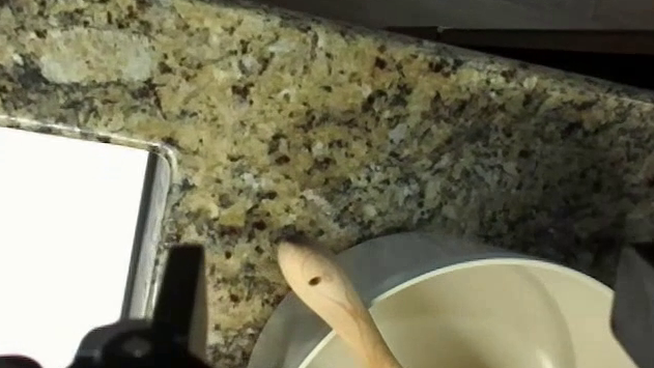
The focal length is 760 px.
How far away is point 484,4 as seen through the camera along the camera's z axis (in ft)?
4.562

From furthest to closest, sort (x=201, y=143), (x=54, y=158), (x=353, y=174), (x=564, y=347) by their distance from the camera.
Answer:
(x=54, y=158) → (x=564, y=347) → (x=353, y=174) → (x=201, y=143)

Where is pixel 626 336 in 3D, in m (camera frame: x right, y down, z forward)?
(0.062, 0.032, 0.162)

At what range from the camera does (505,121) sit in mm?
493

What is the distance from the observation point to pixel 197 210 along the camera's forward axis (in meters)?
0.449

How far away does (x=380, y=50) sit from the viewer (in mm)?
461

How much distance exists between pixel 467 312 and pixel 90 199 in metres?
0.298

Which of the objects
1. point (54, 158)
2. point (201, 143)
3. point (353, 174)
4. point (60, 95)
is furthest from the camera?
point (54, 158)

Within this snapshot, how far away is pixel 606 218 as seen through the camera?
52.7 centimetres

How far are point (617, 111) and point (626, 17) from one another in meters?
1.061

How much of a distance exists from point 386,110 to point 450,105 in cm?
4.2

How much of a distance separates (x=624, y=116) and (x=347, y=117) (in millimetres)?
190

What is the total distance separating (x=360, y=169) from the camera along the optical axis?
1.549ft

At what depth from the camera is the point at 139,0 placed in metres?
0.417

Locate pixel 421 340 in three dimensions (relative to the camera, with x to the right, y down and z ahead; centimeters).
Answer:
(6.1, 10.2, 49.6)

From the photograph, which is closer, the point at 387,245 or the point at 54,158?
the point at 387,245

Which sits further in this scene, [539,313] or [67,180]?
[67,180]

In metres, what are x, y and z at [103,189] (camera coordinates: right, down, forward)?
(-0.176, 0.004, 0.585)

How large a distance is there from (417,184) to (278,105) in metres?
0.103

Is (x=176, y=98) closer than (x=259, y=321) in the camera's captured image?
Yes

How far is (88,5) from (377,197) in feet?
0.674

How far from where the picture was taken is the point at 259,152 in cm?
45.3

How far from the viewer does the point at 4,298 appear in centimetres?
58.0
